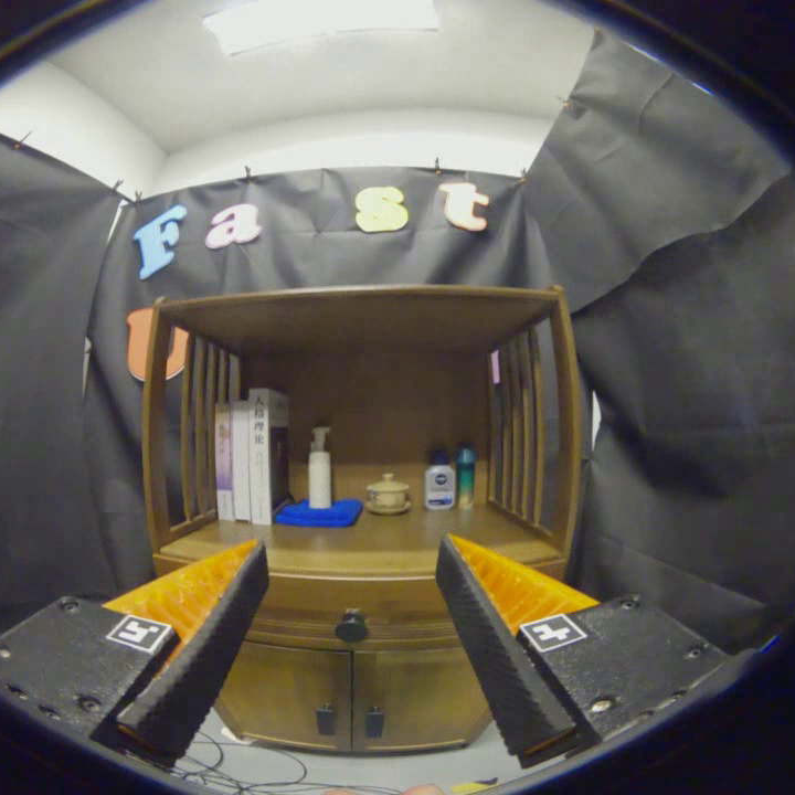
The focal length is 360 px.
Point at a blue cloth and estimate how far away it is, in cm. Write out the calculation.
Pixel: (305, 517)
Opposite edges: (276, 515), (359, 512)
Size in the image = √((359 - 276)² + (515 - 512)²) = 83 px
Actual size ≈ 14.8 cm
Depth = focal length × actual size / size in the image = 360 × 14.8 / 83 = 64.2 cm
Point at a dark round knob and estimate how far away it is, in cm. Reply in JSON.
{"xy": [353, 625], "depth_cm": 32.0}
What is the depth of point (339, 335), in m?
0.601
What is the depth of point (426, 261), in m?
1.162
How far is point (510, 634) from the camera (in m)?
0.068
